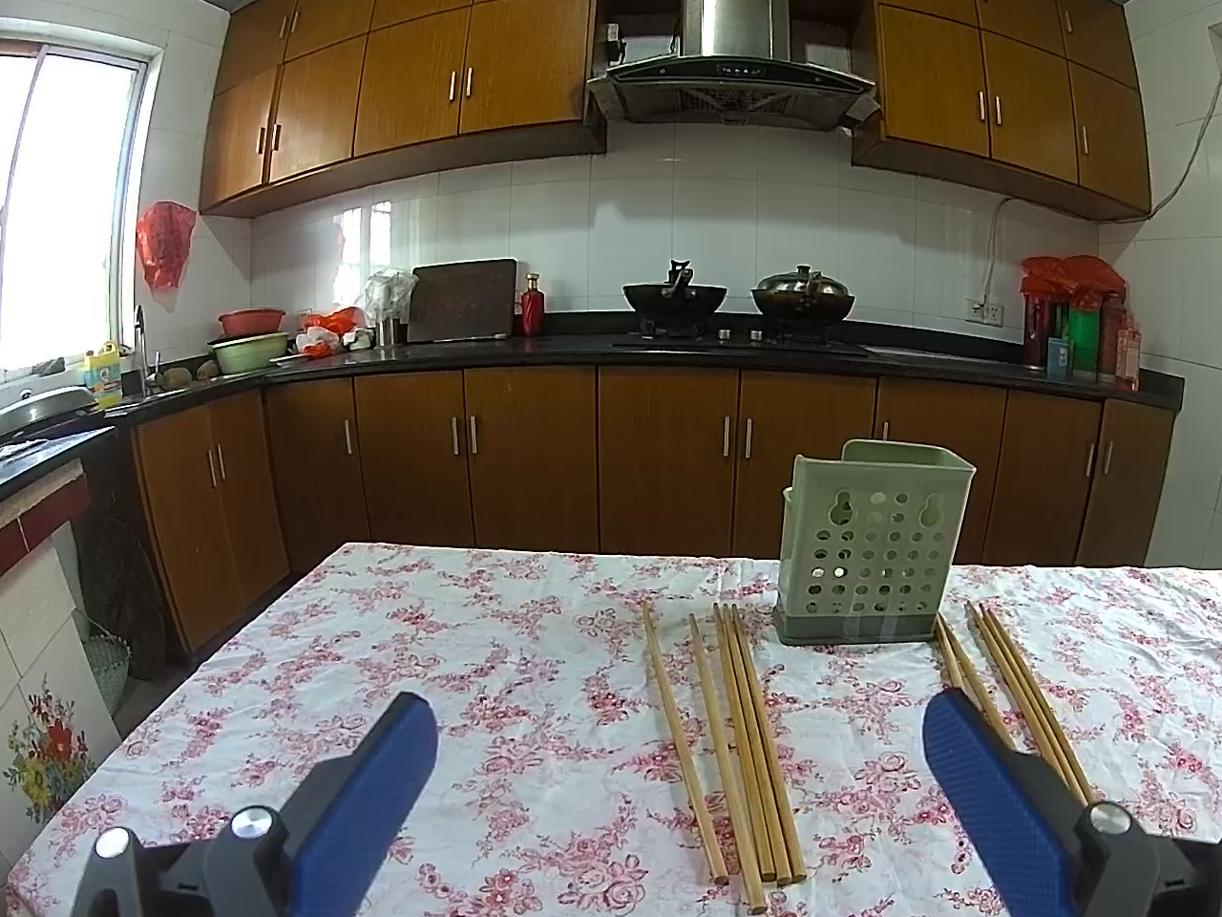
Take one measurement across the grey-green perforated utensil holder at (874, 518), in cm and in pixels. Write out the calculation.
Physical size ≈ 15.0 cm
Edge pixels: (865, 642), (883, 441)
Apparent size = sqrt((883 - 865)^2 + (642 - 441)^2) = 202 px
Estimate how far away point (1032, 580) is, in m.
0.525
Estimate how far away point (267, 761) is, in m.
0.256
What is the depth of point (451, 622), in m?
0.425
